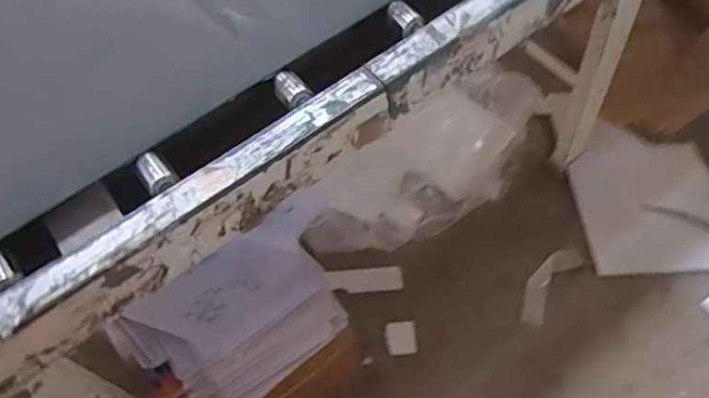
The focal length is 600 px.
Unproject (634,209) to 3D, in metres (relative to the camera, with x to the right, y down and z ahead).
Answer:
(0.698, 0.027, 1.459)

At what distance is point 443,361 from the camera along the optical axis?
4.548 ft

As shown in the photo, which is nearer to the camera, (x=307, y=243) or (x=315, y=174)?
(x=315, y=174)

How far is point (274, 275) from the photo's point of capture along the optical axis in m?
1.06

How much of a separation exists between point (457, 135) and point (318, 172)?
80.5 centimetres

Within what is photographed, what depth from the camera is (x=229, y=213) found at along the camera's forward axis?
2.419 feet

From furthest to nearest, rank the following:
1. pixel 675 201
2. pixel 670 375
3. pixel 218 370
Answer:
1. pixel 675 201
2. pixel 670 375
3. pixel 218 370

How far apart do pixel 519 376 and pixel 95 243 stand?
1.00 meters

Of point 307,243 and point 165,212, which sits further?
point 307,243

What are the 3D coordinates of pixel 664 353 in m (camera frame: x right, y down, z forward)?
(0.703, 0.351, 1.320)

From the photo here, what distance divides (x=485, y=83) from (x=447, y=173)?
0.27 metres

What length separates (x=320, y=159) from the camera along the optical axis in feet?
2.56

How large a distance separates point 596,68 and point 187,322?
94.5 centimetres

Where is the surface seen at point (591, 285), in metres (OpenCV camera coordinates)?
(0.576, 0.209, 1.423)

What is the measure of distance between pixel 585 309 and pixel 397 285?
452 millimetres

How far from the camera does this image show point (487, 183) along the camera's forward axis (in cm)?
154.3

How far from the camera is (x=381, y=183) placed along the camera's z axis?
1.49 m

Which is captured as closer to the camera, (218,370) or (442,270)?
(218,370)

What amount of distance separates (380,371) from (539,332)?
38.5 cm

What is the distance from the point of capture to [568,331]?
4.510 feet

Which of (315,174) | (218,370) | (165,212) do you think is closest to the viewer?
(165,212)

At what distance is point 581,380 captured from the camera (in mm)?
1314

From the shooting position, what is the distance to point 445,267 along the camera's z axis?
1.46m
